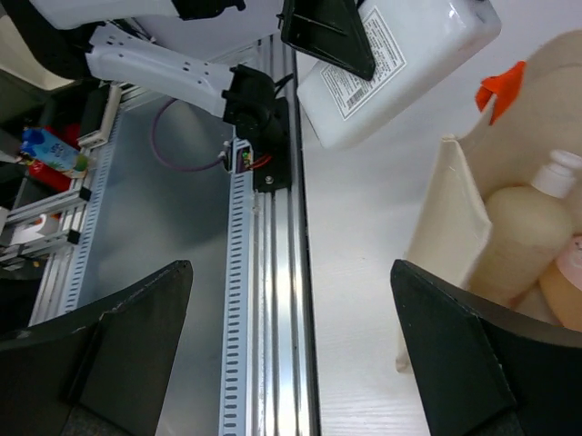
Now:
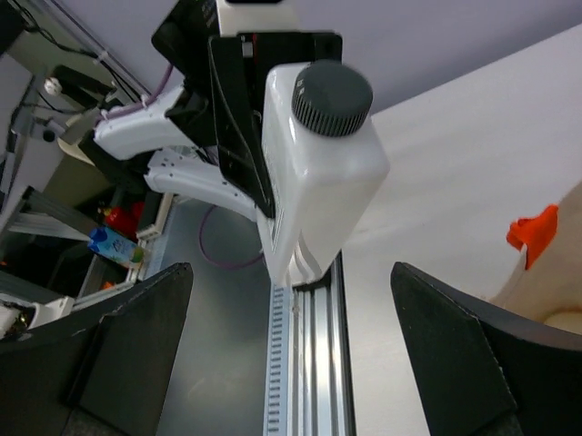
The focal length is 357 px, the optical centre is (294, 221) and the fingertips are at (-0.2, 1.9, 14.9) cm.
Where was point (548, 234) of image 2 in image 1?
[513, 93]
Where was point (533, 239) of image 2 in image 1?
[501, 92]
